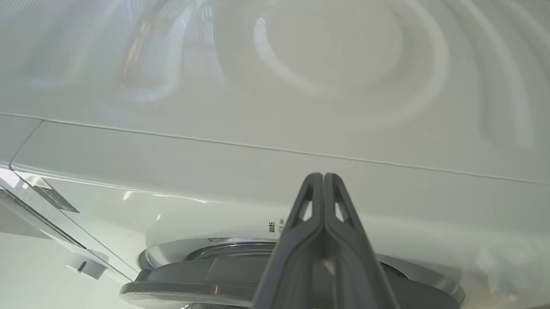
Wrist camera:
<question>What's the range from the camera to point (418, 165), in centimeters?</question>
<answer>24.7 centimeters.</answer>
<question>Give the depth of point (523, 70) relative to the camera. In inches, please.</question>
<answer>12.5 inches.</answer>
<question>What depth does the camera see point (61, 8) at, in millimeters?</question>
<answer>380 millimeters.</answer>
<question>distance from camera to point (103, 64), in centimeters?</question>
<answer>32.1 centimeters.</answer>
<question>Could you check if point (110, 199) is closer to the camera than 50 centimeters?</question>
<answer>Yep.</answer>
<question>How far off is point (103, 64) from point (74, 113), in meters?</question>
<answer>0.067 meters.</answer>
